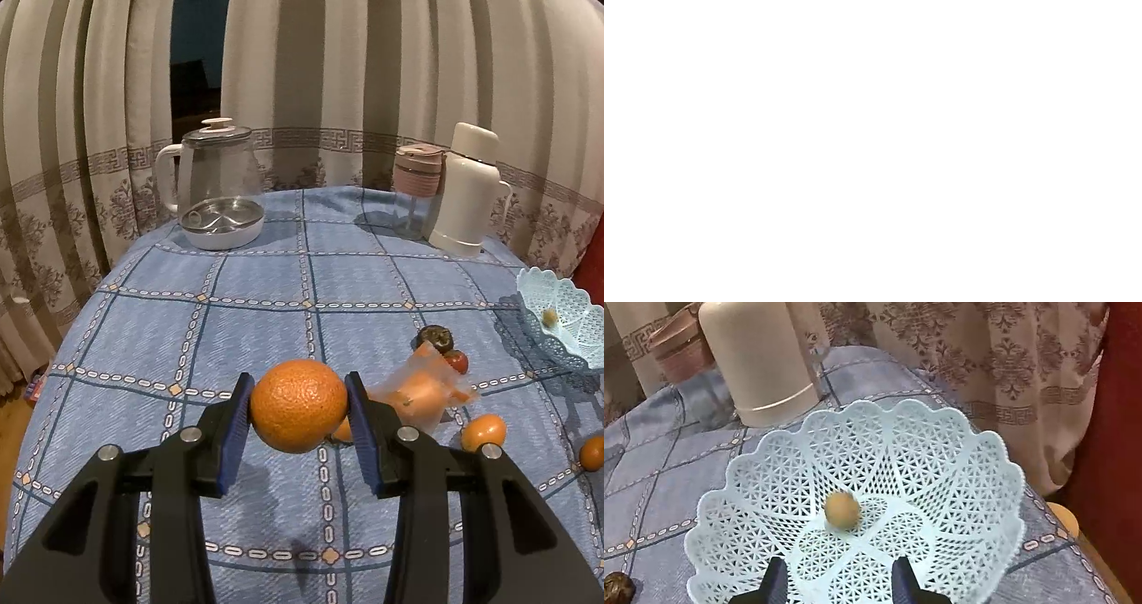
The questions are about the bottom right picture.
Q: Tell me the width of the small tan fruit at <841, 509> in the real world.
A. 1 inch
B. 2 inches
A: A
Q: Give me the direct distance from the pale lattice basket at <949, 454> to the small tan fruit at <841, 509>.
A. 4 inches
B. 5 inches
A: A
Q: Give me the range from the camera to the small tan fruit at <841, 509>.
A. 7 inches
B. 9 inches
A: B
